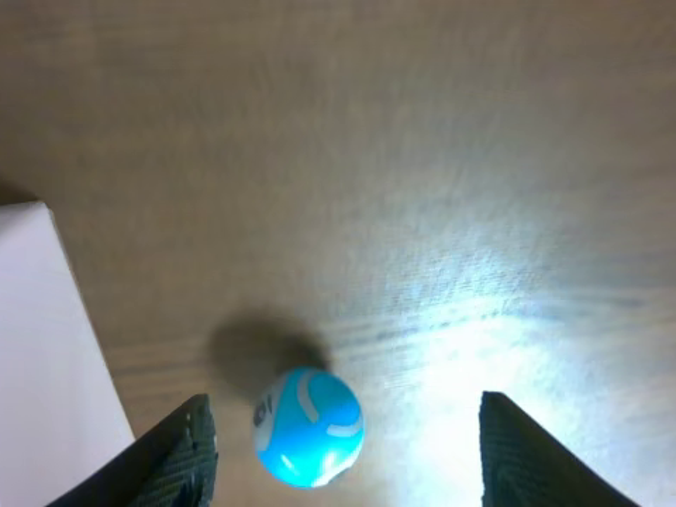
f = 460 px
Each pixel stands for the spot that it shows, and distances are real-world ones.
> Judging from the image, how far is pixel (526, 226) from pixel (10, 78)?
25.7 centimeters
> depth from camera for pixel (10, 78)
18.7 centimeters
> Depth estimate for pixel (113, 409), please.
24.6 centimeters
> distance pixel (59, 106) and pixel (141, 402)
16.1 centimeters
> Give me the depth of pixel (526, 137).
23.5 centimeters
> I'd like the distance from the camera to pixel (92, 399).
22.4 centimeters
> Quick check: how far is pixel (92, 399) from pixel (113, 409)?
2.5 centimeters
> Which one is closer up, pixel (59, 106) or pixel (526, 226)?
pixel (59, 106)
